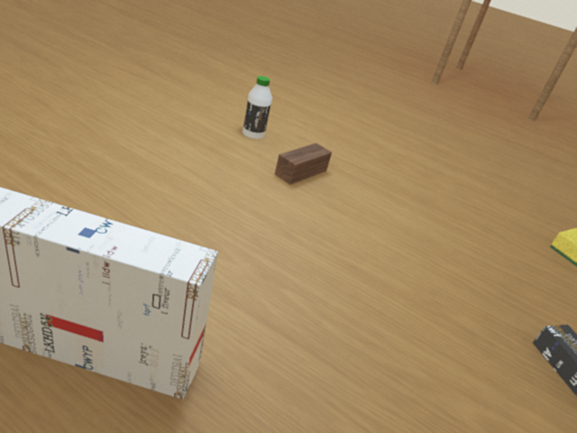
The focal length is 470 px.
closest to lens, the block at (302,163) or the spot at (309,11): block at (302,163)
the bottle at (258,109) camera range (centimetres): 107
straight-line distance the bottle at (258,109) to the block at (302,163) (centimetres): 20
the spot at (544,354) depth value (centimetres): 71
point-to-point distance the spot at (544,354)–the spot at (539,294) (centimetres): 16
the spot at (539,294) or the spot at (197,334) farther away: spot at (539,294)
the spot at (571,264) depth (from camera) (centimetres): 95
